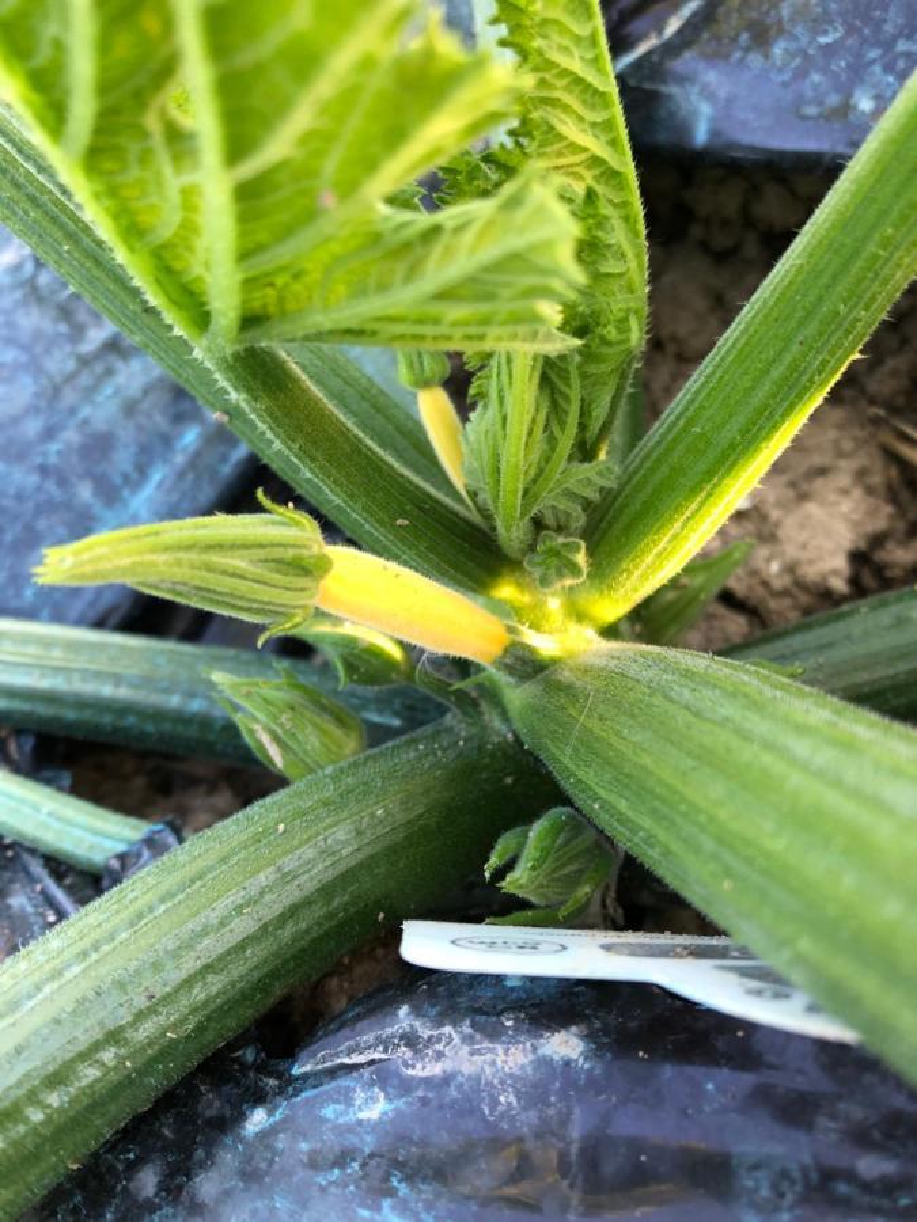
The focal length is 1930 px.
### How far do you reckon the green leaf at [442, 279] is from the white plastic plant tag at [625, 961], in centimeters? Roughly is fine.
About 12 cm apart.

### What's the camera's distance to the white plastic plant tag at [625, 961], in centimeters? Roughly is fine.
About 32 cm from the camera.

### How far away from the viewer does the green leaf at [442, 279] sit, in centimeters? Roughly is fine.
Somewhere near 28 cm.

